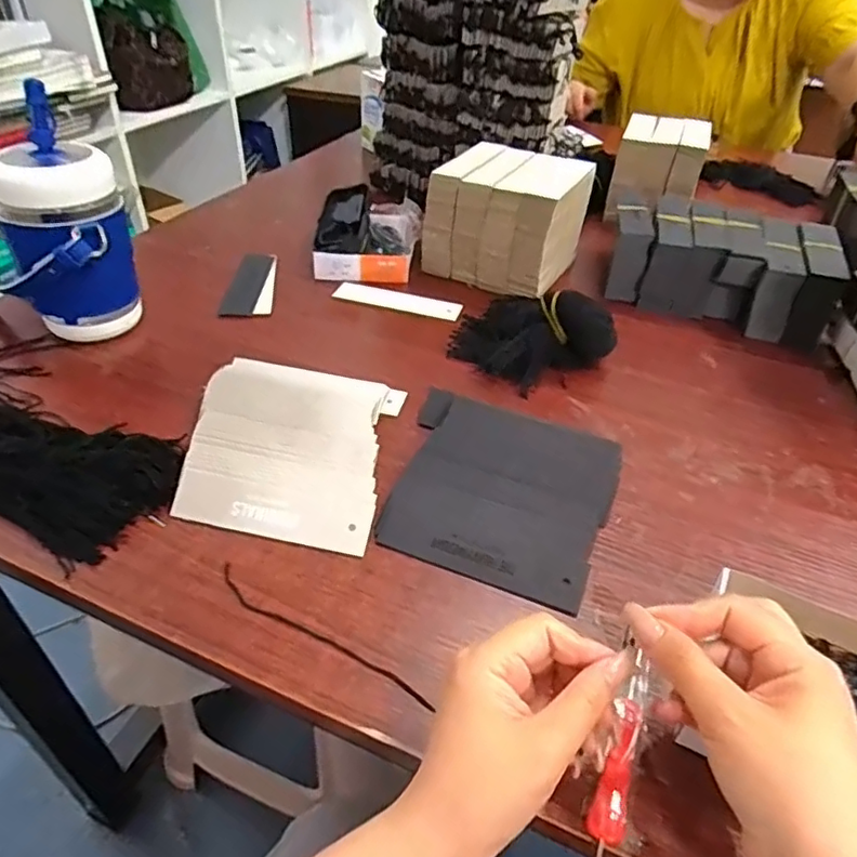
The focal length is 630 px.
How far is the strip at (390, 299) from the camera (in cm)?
61.7
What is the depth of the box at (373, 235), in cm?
68.0
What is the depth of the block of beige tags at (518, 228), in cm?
66.8
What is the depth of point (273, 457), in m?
0.423
